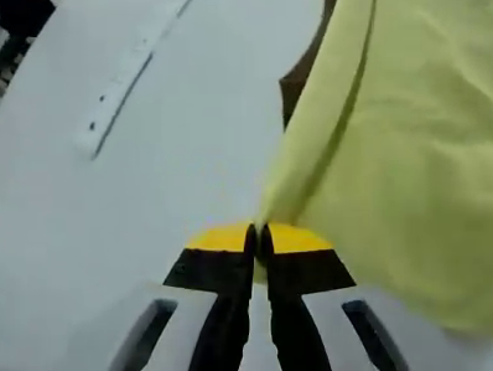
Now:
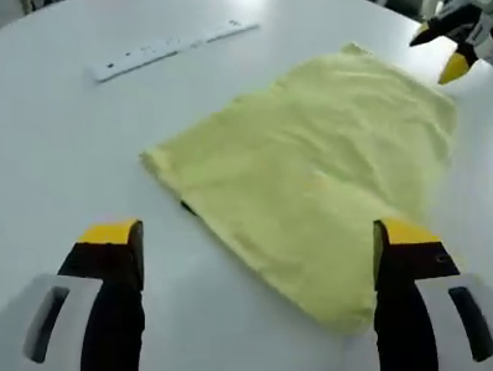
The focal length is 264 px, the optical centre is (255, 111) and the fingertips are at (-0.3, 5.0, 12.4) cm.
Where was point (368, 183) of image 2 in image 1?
[491, 125]
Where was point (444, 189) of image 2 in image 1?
out of view
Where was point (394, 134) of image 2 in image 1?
[478, 30]
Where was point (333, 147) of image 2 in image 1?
[431, 89]
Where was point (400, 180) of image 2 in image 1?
out of view
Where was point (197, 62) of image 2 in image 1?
[181, 46]
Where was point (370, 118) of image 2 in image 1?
[445, 20]
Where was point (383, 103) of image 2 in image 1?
out of view
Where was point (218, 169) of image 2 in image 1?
[328, 206]
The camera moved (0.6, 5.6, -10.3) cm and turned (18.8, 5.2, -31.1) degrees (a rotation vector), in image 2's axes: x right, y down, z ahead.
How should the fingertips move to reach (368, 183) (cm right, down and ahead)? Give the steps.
In image 1: (491, 125)
Lens distortion: too large to triangulate
Estimated depth ≈ 21.1 cm
Right of the camera ≈ 10.0 cm
Down from the camera ≈ 6.3 cm
From the fingertips = (right, down, depth) - fingertips = (10.0, 6.3, 21.1) - (-0.3, 5.0, 12.4) = (10.3, 1.3, 8.7) cm
Would the fingertips close on that exact spot? no
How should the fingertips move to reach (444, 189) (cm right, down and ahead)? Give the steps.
In image 1: out of view, so can't triangulate
Estimated depth ≈ 20.4 cm
Right of the camera ≈ 18.8 cm
Down from the camera ≈ 7.7 cm
From the fingertips = (right, down, depth) - fingertips = (18.8, 7.7, 20.4) - (-0.3, 5.0, 12.4) = (19.1, 2.7, 8.0) cm
Would the fingertips close on that exact spot? no
